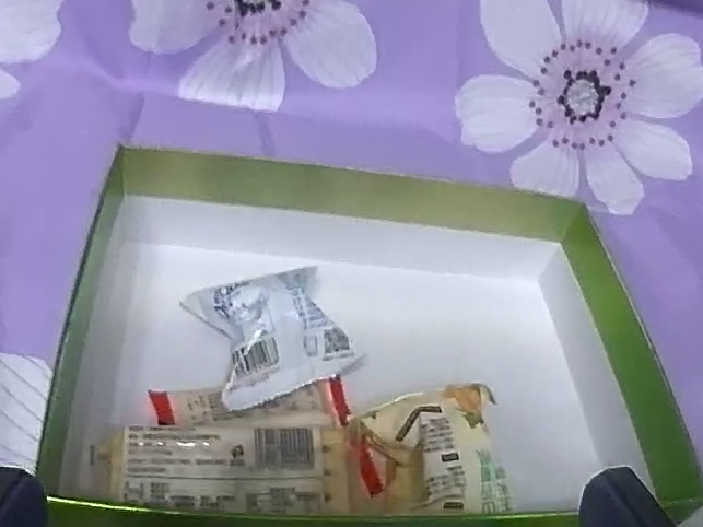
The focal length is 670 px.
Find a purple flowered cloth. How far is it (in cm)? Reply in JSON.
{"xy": [323, 60], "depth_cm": 53.6}
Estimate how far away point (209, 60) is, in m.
0.525
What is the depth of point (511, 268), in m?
0.411
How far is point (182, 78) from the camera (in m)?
0.534
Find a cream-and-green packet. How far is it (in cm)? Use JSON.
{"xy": [450, 453], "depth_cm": 27.7}
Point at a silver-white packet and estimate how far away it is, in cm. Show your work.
Position in the image: (274, 338)
Edge pixels: (251, 278), (294, 391)
Apparent size = sqrt((294 - 251)**2 + (391 - 278)**2) = 121 px
Real size ~ 5.7 cm
Distance from the camera = focal length * real size / apparent size = 670 * 5.7 / 121 = 31.6 cm
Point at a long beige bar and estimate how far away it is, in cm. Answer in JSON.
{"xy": [215, 466], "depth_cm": 26.5}
